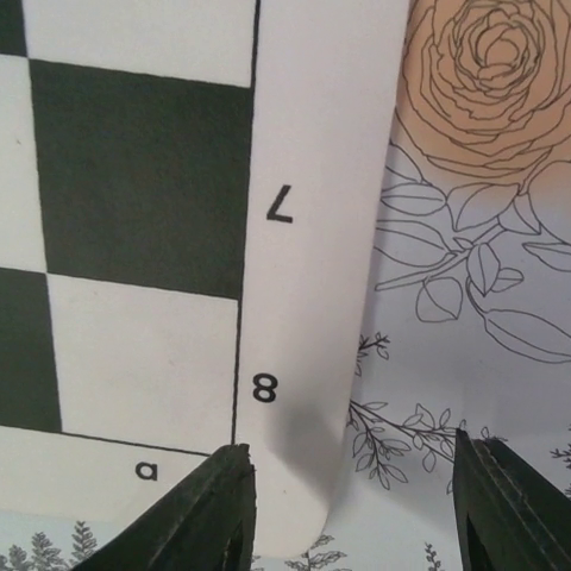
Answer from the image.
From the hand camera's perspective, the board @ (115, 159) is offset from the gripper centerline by 0.054m up.
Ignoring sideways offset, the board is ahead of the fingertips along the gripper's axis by 0.015m.
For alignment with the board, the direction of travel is left.
